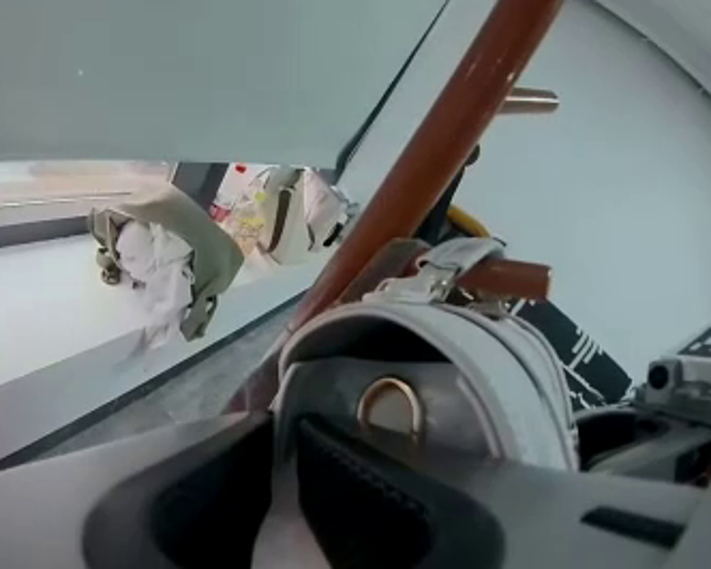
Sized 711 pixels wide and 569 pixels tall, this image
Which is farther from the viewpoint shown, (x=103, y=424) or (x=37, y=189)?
(x=103, y=424)

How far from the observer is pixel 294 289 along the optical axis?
1.277 metres

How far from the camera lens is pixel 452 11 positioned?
1.232 meters

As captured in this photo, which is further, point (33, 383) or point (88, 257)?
point (88, 257)

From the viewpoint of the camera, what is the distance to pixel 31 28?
0.634 feet

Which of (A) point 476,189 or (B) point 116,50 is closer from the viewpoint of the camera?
(B) point 116,50

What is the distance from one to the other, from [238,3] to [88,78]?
1.016ft

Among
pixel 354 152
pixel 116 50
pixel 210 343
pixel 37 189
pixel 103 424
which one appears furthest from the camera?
pixel 354 152

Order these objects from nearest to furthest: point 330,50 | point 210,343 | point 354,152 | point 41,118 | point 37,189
point 41,118, point 37,189, point 330,50, point 210,343, point 354,152

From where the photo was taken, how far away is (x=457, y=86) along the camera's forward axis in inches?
6.15

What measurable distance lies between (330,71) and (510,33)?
919 mm

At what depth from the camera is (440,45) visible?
51.21 inches

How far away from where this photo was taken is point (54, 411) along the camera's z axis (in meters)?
0.438

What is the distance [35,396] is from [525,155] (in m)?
2.811

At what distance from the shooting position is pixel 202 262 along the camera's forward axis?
57.0 cm

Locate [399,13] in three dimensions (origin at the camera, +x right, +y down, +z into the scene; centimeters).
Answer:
(20.2, -95.7, 95.6)

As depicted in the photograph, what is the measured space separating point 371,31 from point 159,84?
2.540ft

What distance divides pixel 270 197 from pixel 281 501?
2.846 ft

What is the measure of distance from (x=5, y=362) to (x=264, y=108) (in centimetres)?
78.9

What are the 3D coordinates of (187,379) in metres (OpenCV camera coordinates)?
(-0.518, 0.313, 0.913)

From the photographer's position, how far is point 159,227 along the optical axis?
526mm

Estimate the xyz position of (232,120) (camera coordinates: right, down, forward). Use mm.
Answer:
(-281, -392, 670)

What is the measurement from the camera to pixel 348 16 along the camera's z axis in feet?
2.414
